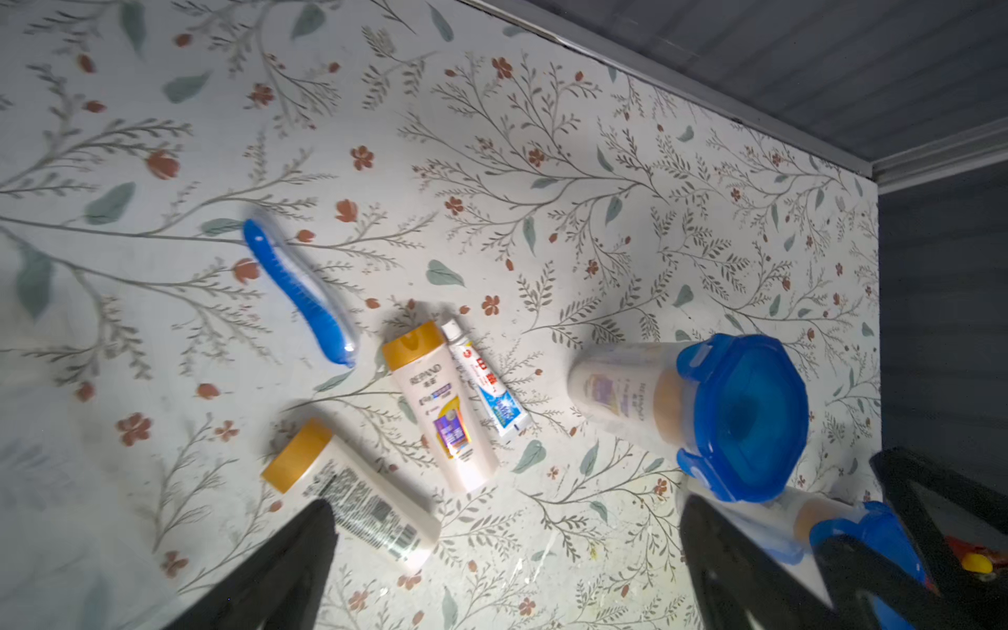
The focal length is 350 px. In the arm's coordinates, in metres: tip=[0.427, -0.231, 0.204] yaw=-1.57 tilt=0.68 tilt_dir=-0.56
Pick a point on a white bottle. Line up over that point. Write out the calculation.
White bottle: pixel (418, 357)
Where the gripper would land: (404, 408)
Offset right in the picture ≈ 0.005 m
Offset up in the picture ≈ 0.036 m
Picture right, in the arm's axes = (cos(yaw), sin(yaw)) = (cos(-1.57), sin(-1.57)) = (0.001, -1.000)
Picture up, in the arm's axes = (-sin(yaw), cos(yaw)) = (1.000, 0.001)
Move = offset right · picture right + offset up · picture up = 0.005 · (0.001, -1.000) + 0.036 · (1.000, 0.001) = (0.036, -0.005) m
Goal = tip + move = (0.427, -0.231) + (0.036, -0.005) = (0.463, -0.236) m
Length of the move = √(0.036² + (-0.005)²) = 0.036 m
Lined up to begin with (within 0.02 m)? 0.036 ≥ 0.02, so no
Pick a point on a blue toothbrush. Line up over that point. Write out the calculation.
Blue toothbrush: pixel (320, 309)
Where the gripper would land: (404, 408)
Offset right in the picture ≈ -0.058 m
Offset up in the picture ≈ 0.066 m
Picture right, in the arm's axes = (cos(yaw), sin(yaw)) = (cos(-1.57), sin(-1.57)) = (0.001, -1.000)
Picture up, in the arm's axes = (-sin(yaw), cos(yaw)) = (1.000, 0.001)
Move = offset right · picture right + offset up · picture up = -0.058 · (0.001, -1.000) + 0.066 · (1.000, 0.001) = (0.066, 0.058) m
Goal = tip + move = (0.427, -0.231) + (0.066, 0.058) = (0.493, -0.173) m
Length of the move = √(0.066² + 0.058²) = 0.088 m
Lined up to begin with (within 0.02 m)? 0.088 ≥ 0.02, so no
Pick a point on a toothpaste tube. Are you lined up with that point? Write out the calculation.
Toothpaste tube: pixel (509, 418)
Where the gripper would land: (404, 408)
Offset right in the picture ≈ 0.083 m
Offset up in the picture ≈ -0.011 m
Picture right, in the arm's axes = (cos(yaw), sin(yaw)) = (cos(-1.57), sin(-1.57)) = (0.001, -1.000)
Picture up, in the arm's axes = (-sin(yaw), cos(yaw)) = (1.000, 0.001)
Move = offset right · picture right + offset up · picture up = 0.083 · (0.001, -1.000) + (-0.011) · (1.000, 0.001) = (-0.011, -0.083) m
Goal = tip + move = (0.427, -0.231) + (-0.011, -0.083) = (0.416, -0.314) m
Length of the move = √((-0.011)² + (-0.083)²) = 0.084 m
Lined up (within 0.02 m)? 0.084 ≥ 0.02, so no
